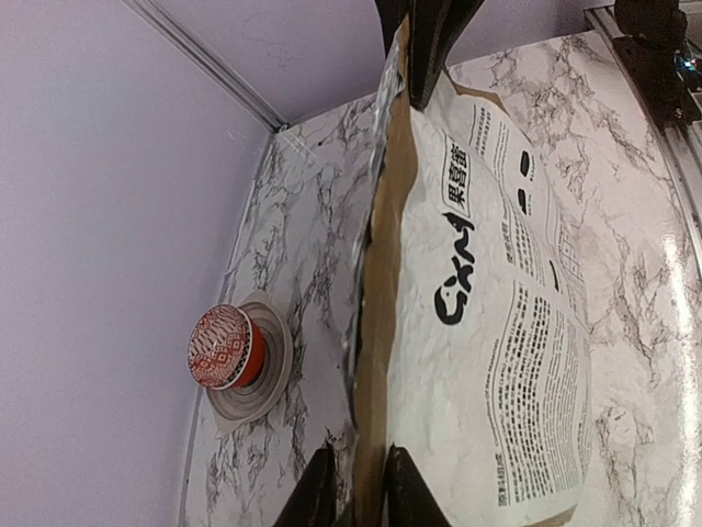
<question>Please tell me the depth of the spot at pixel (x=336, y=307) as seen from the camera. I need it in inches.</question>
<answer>19.5 inches.</answer>
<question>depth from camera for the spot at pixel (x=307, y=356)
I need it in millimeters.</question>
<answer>487 millimeters.</answer>
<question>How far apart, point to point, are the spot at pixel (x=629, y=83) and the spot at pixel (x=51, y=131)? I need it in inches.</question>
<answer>34.0 inches.</answer>
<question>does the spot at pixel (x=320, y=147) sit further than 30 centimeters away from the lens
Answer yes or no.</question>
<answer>Yes.</answer>
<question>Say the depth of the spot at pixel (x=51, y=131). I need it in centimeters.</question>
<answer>41.8 centimeters.</answer>
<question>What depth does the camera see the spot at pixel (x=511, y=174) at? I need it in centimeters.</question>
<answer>19.6 centimeters.</answer>
